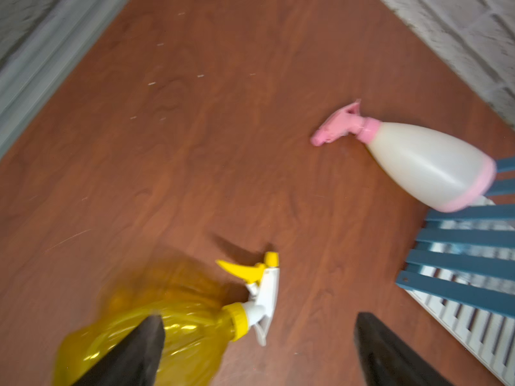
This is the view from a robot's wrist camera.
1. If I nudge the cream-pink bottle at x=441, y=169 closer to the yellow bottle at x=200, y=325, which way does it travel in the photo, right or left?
Left
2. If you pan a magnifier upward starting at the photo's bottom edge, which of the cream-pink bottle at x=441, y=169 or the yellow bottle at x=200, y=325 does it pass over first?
The yellow bottle
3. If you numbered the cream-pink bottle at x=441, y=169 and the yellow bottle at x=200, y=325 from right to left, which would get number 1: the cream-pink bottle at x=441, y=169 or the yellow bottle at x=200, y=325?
The cream-pink bottle
